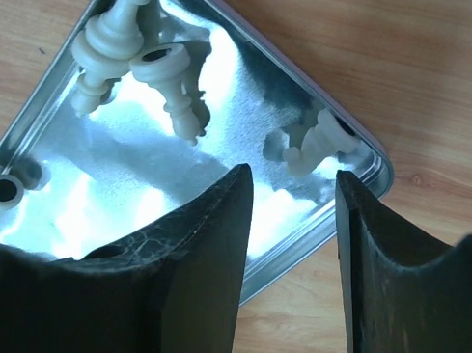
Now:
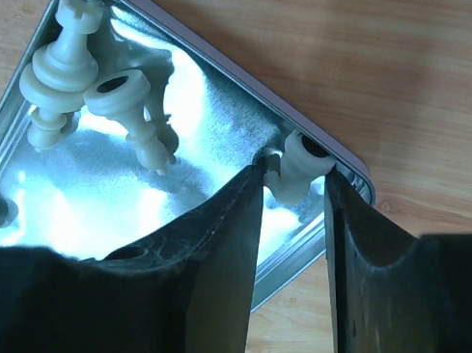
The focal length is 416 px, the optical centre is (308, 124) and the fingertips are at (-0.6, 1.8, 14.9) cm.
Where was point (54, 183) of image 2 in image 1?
[88, 148]
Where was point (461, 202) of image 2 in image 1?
out of view
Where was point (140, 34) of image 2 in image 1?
[183, 11]
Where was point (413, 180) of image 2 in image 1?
[446, 155]
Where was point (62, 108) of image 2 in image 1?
[107, 74]
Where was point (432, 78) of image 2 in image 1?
[471, 52]
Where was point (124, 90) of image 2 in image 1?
[167, 60]
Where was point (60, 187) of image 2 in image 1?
[93, 152]
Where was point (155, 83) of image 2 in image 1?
[195, 58]
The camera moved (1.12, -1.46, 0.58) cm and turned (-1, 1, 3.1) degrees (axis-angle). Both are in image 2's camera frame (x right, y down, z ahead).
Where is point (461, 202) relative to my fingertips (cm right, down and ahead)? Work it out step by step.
Match in image 1: out of view, so can't triangulate
Estimated depth ≈ 15.6 cm
Right of the camera = (x - centre x) · depth / focal length = (461 - 308) · 15.6 / 416 = 5.7 cm
Down from the camera = (y - centre y) · depth / focal length = (202 - 124) · 15.6 / 416 = 2.9 cm
Offset = (right, down, depth) - fingertips = (5.7, 2.9, 15.6) - (-0.6, 1.8, 14.9) = (6.3, 1.1, 0.7) cm
Between the fingers? no
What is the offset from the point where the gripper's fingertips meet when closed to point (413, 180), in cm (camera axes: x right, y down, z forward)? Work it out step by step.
Match in image 1: (446, 155)
Lens distortion: small
Corrected for the turn = (446, 155) rotated by (1, -1, -3.1) degrees = (439, 140)
Disparity in y = 140 - 180 = -40 px
Pixels from centre = 140 - 124 = 16 px
Depth = (focal length · move down - pixels from centre · move ahead) / disparity = (416 · (-1.46) - 16 · 0.58) / (-40) = (-607.36 - 9.28) / (-40) = -616.64 / (-40) = 15.4 cm
Right of the camera = (x - centre x) · depth / focal length = (413 - 308) · 15.4 / 416 = 3.9 cm
Down from the camera = (y - centre y) · depth / focal length = (180 - 124) · 15.4 / 416 = 2.1 cm
Offset = (right, down, depth) - fingertips = (3.9, 2.1, 15.4) - (-0.6, 1.8, 14.9) = (4.5, 0.3, 0.5) cm
Between the fingers? maybe
